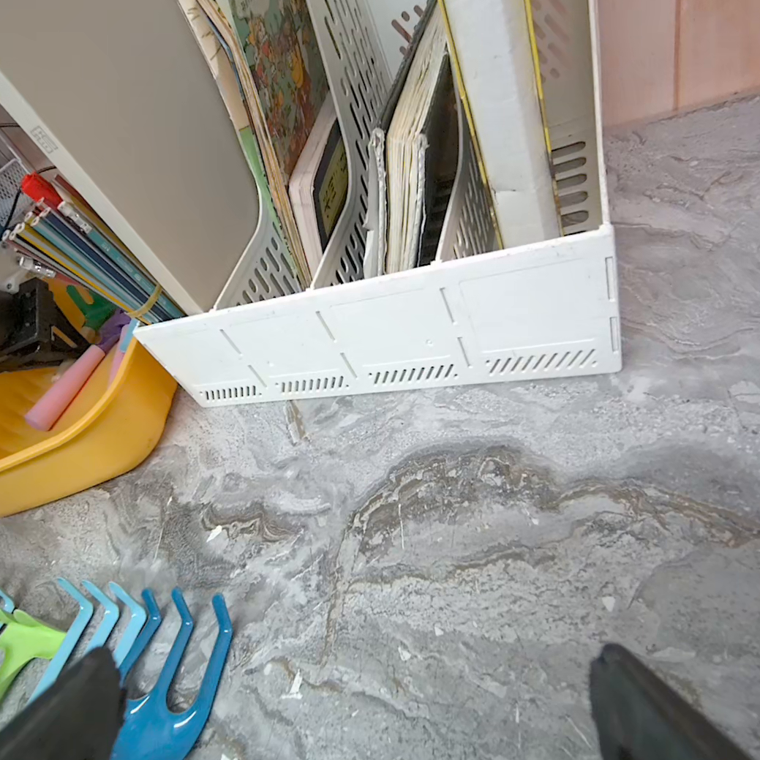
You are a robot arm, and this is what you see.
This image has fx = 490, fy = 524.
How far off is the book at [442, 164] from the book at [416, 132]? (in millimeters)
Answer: roughly 29 mm
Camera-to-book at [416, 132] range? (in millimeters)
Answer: roughly 260 mm
